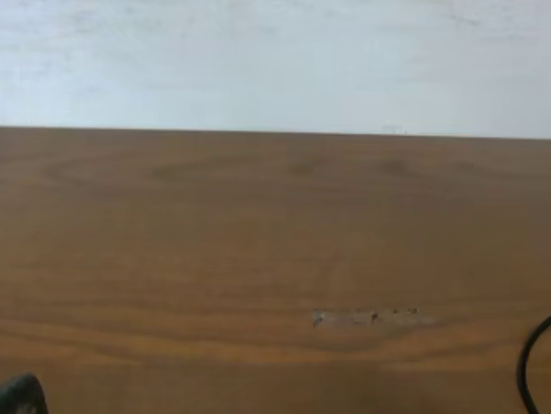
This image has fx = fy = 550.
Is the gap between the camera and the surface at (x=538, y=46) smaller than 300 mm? No
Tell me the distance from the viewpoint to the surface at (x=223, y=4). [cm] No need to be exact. 55 cm
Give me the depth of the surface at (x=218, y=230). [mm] 445 mm
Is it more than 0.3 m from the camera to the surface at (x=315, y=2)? Yes
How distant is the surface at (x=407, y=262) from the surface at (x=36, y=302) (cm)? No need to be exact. 26 cm
